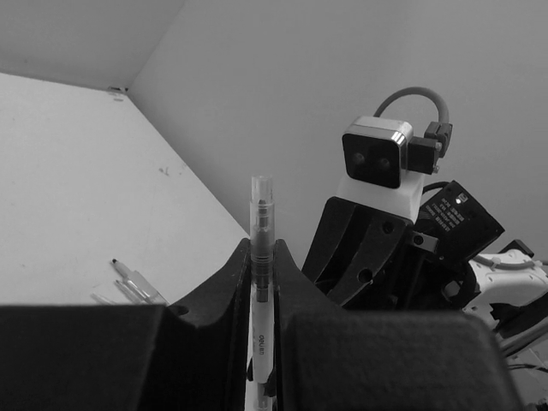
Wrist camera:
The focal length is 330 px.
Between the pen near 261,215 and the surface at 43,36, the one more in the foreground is the pen near 261,215.
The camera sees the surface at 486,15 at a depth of 60.4cm.
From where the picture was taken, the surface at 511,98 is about 61.0cm away.
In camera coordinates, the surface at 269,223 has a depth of 13.1cm.
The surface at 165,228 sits 59.9cm from the camera.
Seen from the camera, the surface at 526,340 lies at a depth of 60.5cm.
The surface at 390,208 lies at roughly 22.4cm from the camera.
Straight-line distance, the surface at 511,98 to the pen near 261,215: 68.2cm.
